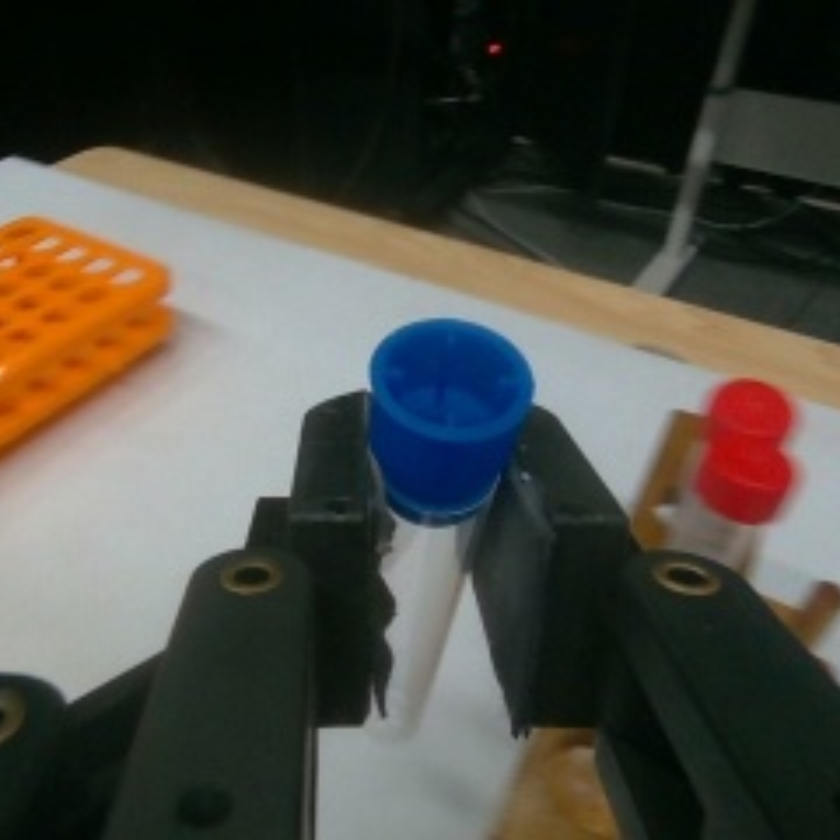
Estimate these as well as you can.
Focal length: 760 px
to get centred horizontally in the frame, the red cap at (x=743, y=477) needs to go left.
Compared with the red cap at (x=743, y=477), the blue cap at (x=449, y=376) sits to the left in the photo.
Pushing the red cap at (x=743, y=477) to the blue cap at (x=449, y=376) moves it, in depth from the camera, closer
